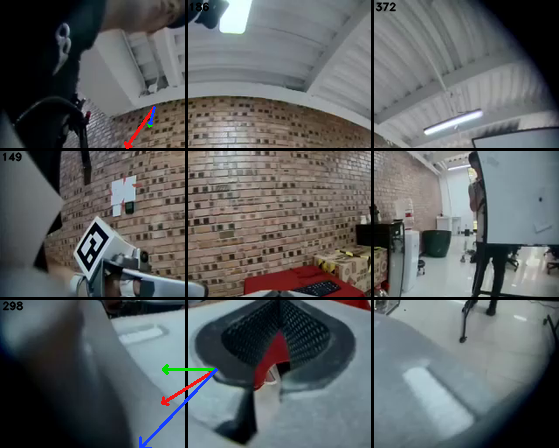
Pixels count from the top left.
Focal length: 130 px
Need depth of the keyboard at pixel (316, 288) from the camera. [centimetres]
70.2 centimeters

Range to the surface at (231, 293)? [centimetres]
98.0 centimeters

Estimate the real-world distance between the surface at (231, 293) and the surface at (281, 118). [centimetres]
167.9 centimeters

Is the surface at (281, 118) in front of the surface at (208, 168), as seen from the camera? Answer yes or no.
no

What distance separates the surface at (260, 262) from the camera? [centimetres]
105.6 centimeters

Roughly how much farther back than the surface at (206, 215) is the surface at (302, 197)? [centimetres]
25.2 centimeters

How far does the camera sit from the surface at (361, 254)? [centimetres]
102.9 centimeters

